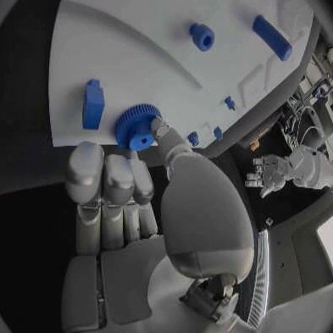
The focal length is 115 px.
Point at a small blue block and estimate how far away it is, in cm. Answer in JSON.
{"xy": [93, 103], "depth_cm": 6.0}
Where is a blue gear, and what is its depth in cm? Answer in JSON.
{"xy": [136, 126], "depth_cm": 12.0}
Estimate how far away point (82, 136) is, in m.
0.109
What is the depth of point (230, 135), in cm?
39.4
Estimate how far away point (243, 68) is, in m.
0.108
